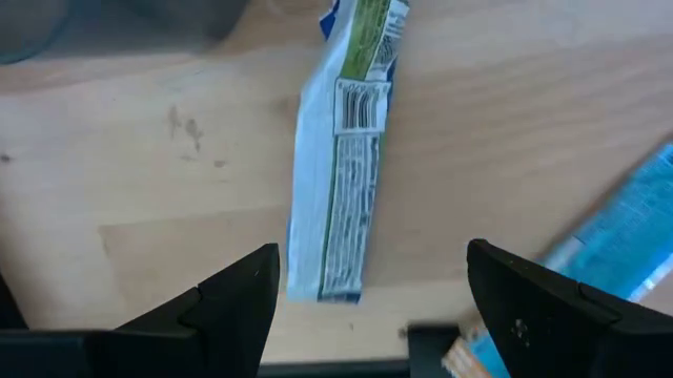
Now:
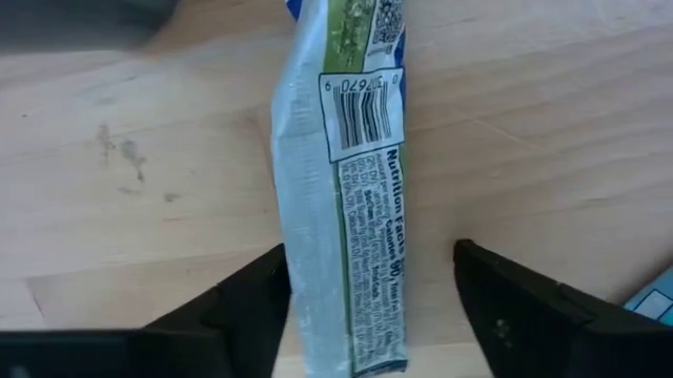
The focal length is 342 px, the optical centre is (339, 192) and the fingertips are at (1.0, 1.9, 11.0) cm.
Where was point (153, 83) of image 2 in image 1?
[214, 77]
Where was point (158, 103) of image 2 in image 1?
[216, 92]
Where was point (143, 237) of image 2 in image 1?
[195, 195]
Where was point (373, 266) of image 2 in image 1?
[348, 215]
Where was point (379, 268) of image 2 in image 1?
[352, 218]
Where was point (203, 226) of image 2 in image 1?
[242, 186]
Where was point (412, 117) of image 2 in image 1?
[397, 109]
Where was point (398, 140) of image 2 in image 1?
[380, 130]
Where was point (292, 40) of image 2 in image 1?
[322, 49]
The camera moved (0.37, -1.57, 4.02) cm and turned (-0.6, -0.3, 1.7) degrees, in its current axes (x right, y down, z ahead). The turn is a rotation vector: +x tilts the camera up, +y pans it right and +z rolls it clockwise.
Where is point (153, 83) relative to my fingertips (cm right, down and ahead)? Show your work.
Same point in image 1: (214, 77)
Lens distortion: small
Without the rotation = (214, 77) rotated by (0.6, 0.3, -1.7) degrees = (212, 77)
Parallax in x = 212 - 153 = 59 px
Pixels from centre = 212 - 339 = -127 px
Depth = (focal length * move right - pixels from centre * move ahead) / parallax = (342 * 0.37 - (-127) * 4.02) / 59 = (126.54 - (-510.54)) / 59 = 637.08 / 59 = 10.8 cm
Right of the camera = (x - centre x) * depth / focal length = (153 - 339) * 10.8 / 342 = -5.9 cm
Down from the camera = (y - centre y) * depth / focal length = (83 - 192) * 10.8 / 342 = -3.4 cm
Offset = (right, down, depth) - fingertips = (-5.9, -3.4, 10.8) - (1.0, 1.9, 11.0) = (-6.9, -5.3, -0.2) cm
Between the fingers? no
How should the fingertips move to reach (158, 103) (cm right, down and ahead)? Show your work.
Same point in image 1: (216, 92)
Lens distortion: small
Without the rotation = (216, 92) rotated by (0.6, 0.3, -1.7) degrees = (215, 92)
Parallax in x = 215 - 158 = 57 px
Pixels from centre = 215 - 339 = -124 px
Depth = (focal length * move right - pixels from centre * move ahead) / parallax = (342 * 0.37 - (-124) * 4.02) / 57 = (126.54 - (-498.48)) / 57 = 625.02 / 57 = 11.0 cm
Right of the camera = (x - centre x) * depth / focal length = (158 - 339) * 11.0 / 342 = -5.8 cm
Down from the camera = (y - centre y) * depth / focal length = (103 - 192) * 11.0 / 342 = -2.9 cm
Offset = (right, down, depth) - fingertips = (-5.8, -2.9, 11.0) - (1.0, 1.9, 11.0) = (-6.8, -4.8, 0.0) cm
Between the fingers? no
